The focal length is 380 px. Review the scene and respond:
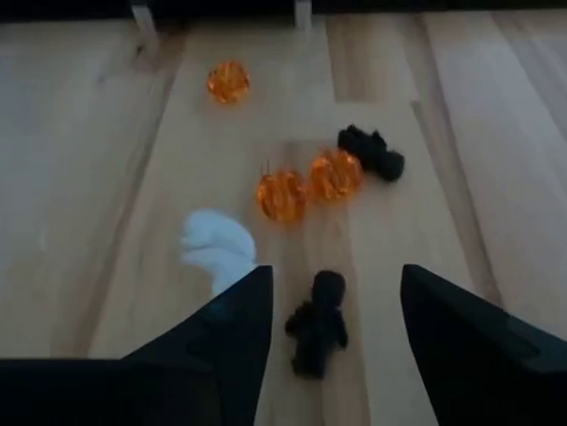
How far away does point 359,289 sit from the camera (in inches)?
5.55

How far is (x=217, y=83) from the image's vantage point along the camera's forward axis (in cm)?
20.8

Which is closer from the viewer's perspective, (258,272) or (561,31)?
(258,272)

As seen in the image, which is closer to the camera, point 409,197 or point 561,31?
point 409,197

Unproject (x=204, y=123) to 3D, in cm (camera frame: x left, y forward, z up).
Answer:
(4.1, 20.1, 4.6)

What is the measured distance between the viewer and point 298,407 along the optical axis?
11.8 centimetres

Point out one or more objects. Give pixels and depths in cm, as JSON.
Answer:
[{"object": "white ghost", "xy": [219, 249], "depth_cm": 14.7}]

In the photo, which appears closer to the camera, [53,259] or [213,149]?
[53,259]

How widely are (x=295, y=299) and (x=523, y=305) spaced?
82 mm

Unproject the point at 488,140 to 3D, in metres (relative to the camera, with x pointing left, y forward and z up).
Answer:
(-0.101, 0.184, 0.036)

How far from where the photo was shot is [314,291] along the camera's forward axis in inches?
5.48

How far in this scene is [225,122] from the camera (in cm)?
20.1

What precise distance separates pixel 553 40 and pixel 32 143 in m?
0.310

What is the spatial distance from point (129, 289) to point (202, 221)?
3.7 centimetres

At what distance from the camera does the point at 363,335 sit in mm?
131

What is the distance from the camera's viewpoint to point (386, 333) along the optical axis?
0.428 feet

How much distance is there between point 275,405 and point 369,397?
0.029 m

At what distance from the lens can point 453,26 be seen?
0.817 ft
